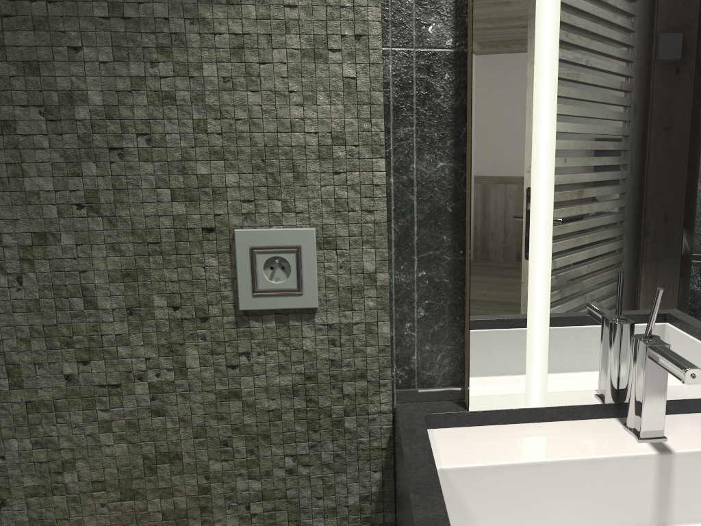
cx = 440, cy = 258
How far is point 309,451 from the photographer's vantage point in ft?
3.33

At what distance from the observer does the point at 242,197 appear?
0.92 meters

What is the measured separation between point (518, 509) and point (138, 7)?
92 cm

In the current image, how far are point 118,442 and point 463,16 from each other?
87 centimetres

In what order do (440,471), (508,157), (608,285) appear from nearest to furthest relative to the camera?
1. (440,471)
2. (508,157)
3. (608,285)

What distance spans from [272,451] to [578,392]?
52cm

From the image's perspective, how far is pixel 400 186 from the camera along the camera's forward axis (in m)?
0.96

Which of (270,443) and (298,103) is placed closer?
(298,103)

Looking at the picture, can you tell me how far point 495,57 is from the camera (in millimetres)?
895

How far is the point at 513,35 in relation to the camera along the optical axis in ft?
2.93

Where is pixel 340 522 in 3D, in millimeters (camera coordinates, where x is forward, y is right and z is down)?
(1043, -174, 461)

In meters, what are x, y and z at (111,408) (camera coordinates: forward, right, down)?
(0.96, -0.53, 0.24)

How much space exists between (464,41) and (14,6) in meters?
0.64

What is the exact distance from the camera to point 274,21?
34.8 inches

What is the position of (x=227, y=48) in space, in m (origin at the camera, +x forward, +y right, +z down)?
(0.89, -0.31, -0.31)

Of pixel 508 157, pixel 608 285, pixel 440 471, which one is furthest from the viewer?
pixel 608 285

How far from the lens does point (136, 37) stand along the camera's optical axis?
87 centimetres

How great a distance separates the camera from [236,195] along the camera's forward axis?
92 centimetres

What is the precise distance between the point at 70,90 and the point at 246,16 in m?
0.28

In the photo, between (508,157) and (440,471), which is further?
(508,157)

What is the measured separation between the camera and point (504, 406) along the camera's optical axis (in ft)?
3.27

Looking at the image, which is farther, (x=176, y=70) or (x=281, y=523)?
(x=281, y=523)

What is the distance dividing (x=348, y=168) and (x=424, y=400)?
412mm
